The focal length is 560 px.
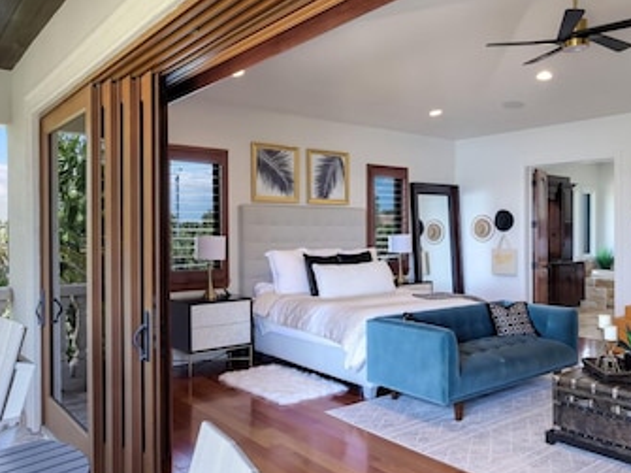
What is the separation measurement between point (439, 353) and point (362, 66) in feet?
7.51

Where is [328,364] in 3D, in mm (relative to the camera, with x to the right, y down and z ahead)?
(103, 1067, 4742)

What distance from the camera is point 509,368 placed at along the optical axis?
4024 millimetres

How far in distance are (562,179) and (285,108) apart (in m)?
5.12

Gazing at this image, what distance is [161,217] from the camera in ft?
8.00

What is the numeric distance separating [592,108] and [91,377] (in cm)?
576

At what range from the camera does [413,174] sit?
7.62 metres

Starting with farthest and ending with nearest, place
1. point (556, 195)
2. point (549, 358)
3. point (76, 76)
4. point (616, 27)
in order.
point (556, 195)
point (549, 358)
point (616, 27)
point (76, 76)

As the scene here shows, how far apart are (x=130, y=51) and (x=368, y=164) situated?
5.06m

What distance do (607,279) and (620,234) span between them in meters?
3.26

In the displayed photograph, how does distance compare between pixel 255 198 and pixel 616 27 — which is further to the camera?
pixel 255 198

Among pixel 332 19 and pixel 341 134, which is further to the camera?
pixel 341 134

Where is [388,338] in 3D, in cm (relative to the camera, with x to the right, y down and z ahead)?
(52, 72, 405)

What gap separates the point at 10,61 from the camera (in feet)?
12.2

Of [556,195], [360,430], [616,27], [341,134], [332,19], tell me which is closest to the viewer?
[332,19]

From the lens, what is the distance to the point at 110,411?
8.56ft

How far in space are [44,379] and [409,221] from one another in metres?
5.05

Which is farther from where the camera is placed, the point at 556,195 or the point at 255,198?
the point at 556,195

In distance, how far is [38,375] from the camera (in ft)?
11.9

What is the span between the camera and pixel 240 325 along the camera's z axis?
516cm

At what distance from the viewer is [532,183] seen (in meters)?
7.51

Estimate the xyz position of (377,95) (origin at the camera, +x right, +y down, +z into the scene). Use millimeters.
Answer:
(593, -1370, 5422)

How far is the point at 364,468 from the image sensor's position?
10.2 ft
